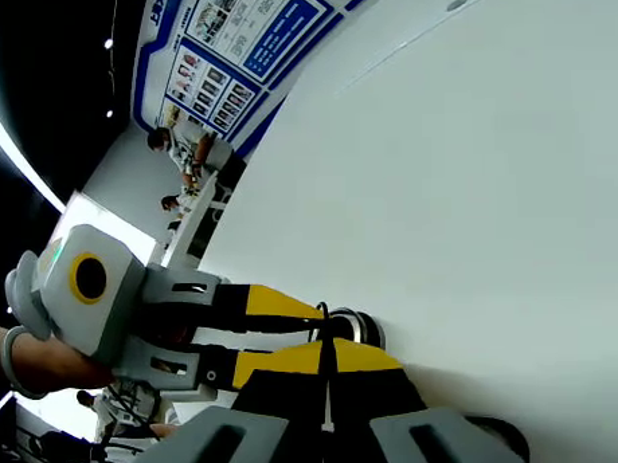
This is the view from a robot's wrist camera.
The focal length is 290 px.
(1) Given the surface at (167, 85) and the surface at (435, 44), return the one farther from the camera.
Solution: the surface at (167, 85)
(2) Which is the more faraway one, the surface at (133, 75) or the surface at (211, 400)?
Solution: the surface at (133, 75)
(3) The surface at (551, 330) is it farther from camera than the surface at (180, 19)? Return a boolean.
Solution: false
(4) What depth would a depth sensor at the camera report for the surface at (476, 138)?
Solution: roughly 5.8 inches
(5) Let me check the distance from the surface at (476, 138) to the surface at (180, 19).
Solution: roughly 120.5 inches
